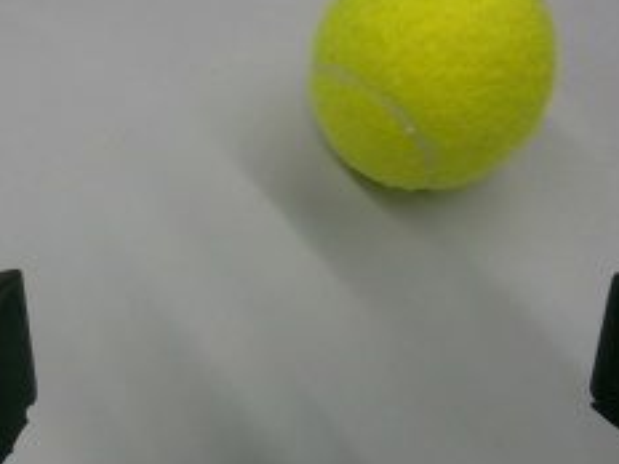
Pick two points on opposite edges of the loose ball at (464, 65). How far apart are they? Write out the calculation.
Actual size ≈ 6.1 cm
Opposite edges: (313, 65), (556, 65)
Apparent size = 556 − 313 = 243 px
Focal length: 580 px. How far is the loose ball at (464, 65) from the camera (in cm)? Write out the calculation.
Distance from the camera = focal length × actual size ÷ apparent size = 580 × 6.1 ÷ 243 = 14.6 cm
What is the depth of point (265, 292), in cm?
16.7
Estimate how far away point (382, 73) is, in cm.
13.9
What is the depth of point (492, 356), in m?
0.160
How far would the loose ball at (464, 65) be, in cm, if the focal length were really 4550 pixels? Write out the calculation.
Distance from the camera = focal length × actual size ÷ apparent size = 4550 × 6.1 ÷ 243 = 114.2 cm
